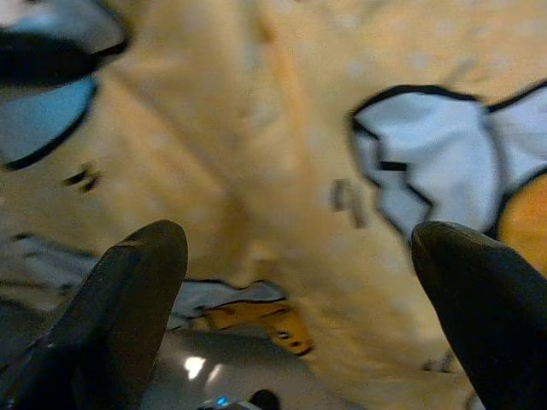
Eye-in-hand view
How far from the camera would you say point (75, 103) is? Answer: About 0.202 m.
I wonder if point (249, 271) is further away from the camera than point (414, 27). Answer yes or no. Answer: Yes.
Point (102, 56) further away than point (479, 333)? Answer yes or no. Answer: Yes.
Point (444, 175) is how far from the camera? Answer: About 0.193 m.
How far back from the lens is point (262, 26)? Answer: About 0.177 m.
